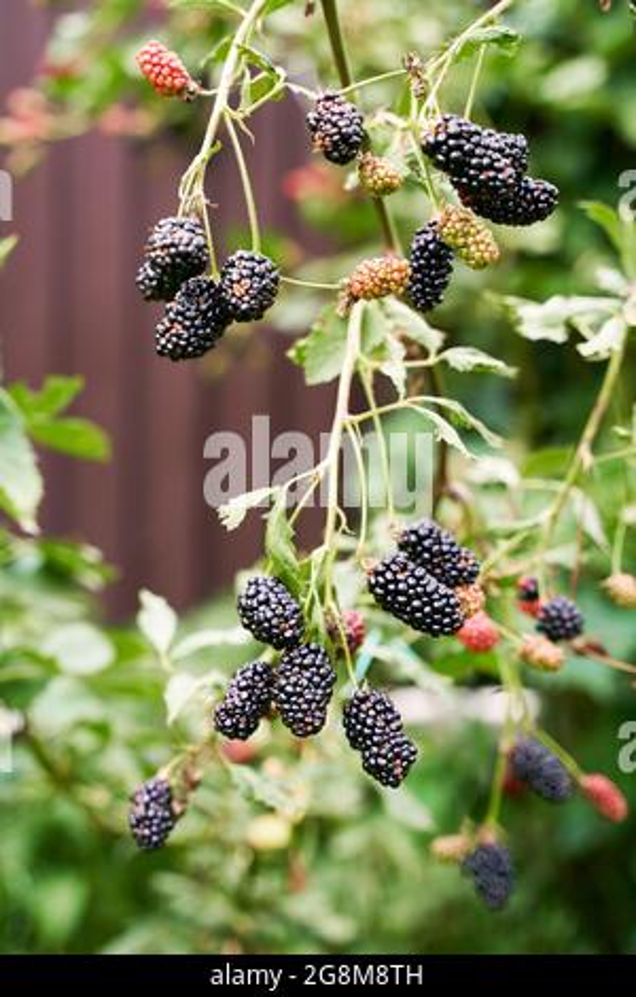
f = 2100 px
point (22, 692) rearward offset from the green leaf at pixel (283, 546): 28.6 cm
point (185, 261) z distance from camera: 70.5 cm
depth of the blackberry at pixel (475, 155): 68.9 cm
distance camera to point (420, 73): 73.1 cm
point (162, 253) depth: 70.5 cm
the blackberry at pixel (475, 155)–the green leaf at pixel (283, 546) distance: 14.7 cm
